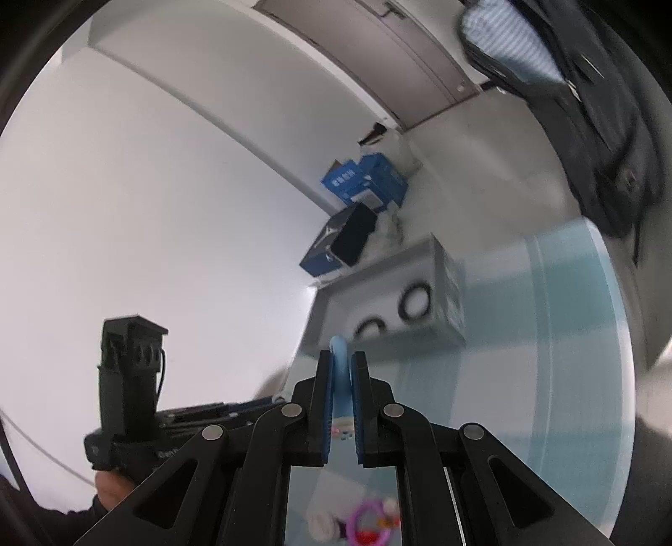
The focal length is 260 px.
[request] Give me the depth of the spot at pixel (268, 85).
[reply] around 123.7cm
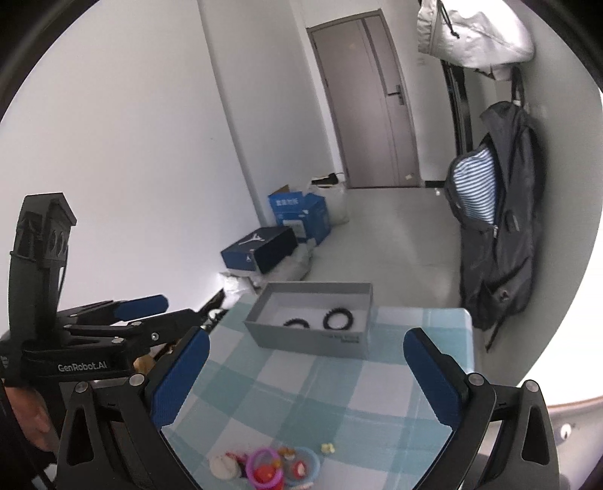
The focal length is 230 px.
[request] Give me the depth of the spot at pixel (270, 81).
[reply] around 136.9cm
